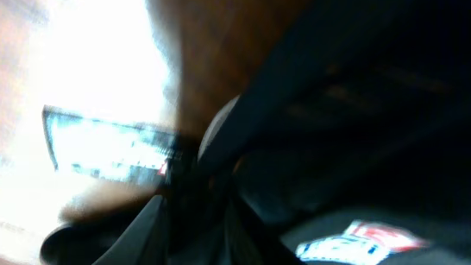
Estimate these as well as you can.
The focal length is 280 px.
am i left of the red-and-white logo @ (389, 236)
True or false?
true
